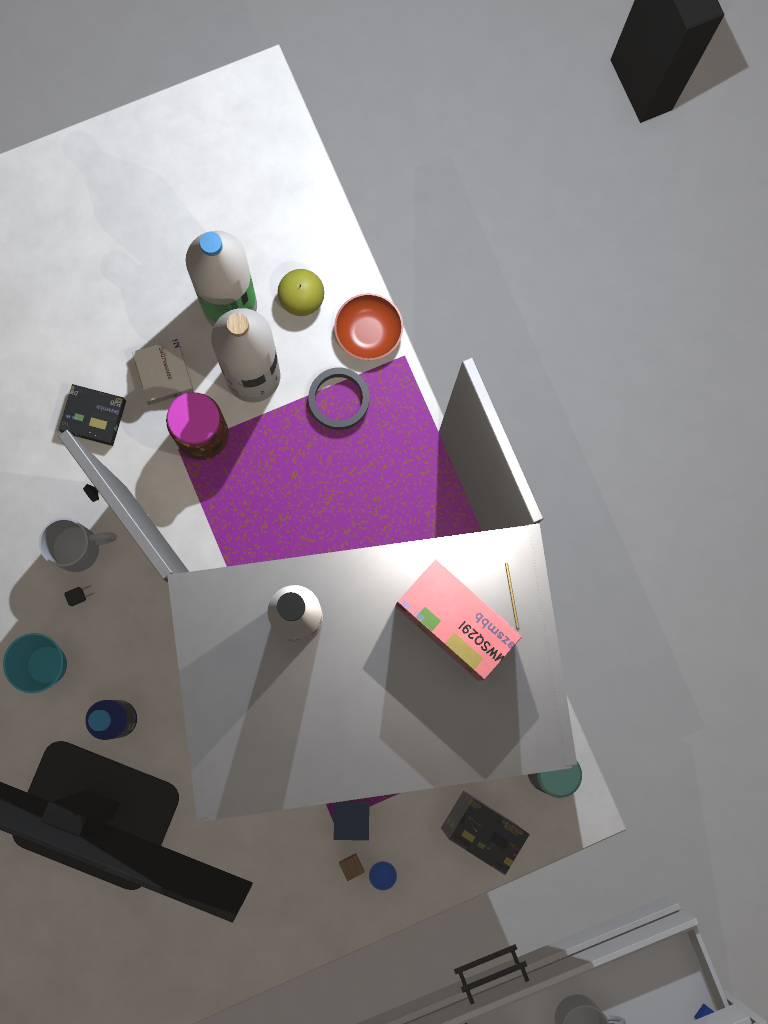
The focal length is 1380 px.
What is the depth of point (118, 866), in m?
1.742
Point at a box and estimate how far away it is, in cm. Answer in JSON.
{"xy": [458, 621], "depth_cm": 162.1}
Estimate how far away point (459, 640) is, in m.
1.618
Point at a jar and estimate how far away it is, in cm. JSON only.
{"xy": [197, 425], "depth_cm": 206.7}
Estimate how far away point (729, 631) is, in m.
3.105
